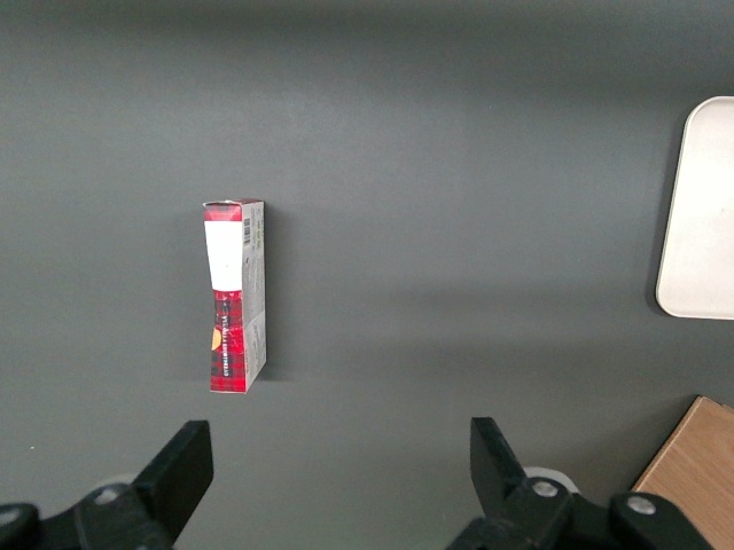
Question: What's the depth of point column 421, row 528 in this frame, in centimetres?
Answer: It's 60.8 centimetres away.

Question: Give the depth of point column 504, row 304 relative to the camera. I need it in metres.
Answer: Estimated at 0.544 metres.

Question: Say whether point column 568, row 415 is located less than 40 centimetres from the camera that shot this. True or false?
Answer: False.

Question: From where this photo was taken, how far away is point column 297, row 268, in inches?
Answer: 21.1 inches.

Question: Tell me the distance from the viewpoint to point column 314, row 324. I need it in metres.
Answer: That's 0.551 metres.

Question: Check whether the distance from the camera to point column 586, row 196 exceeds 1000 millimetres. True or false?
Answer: False.

